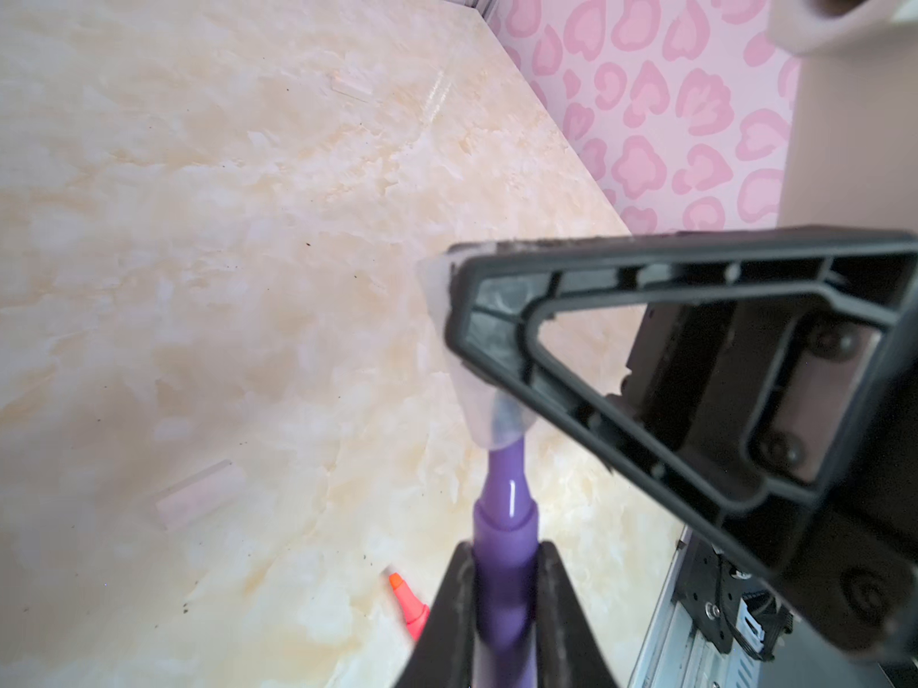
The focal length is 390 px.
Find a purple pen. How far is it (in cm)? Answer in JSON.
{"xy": [504, 519], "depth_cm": 7.9}
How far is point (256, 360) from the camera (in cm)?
23.9
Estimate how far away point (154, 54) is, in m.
0.283
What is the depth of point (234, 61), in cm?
32.0
